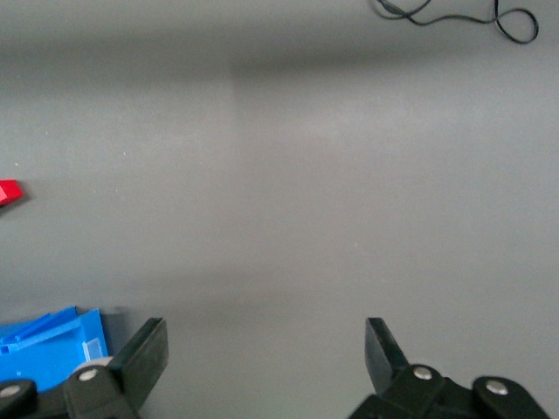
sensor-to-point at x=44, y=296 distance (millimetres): 659
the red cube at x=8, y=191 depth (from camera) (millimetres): 605
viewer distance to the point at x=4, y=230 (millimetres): 646
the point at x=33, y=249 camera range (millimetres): 648
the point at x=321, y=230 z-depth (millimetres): 621
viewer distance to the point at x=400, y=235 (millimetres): 616
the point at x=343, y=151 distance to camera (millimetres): 600
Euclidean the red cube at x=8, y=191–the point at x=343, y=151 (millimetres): 609
